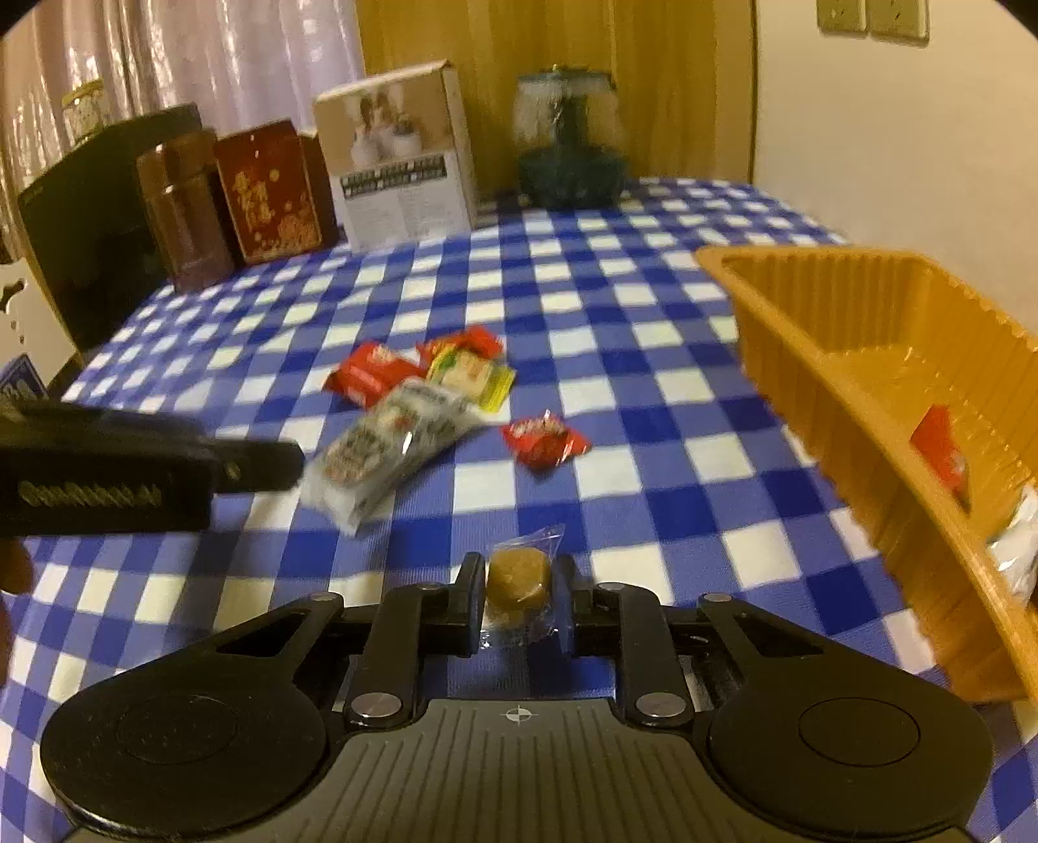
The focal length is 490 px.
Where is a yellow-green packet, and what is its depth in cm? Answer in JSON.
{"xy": [484, 382], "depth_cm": 25.7}
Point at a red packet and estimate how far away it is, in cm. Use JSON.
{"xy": [373, 370], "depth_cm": 25.8}
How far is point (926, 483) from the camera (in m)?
0.108
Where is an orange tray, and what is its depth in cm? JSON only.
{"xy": [852, 340], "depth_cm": 25.9}
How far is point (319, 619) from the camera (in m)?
0.078
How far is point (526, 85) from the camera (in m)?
0.399
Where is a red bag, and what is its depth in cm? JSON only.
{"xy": [477, 340], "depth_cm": 28.7}
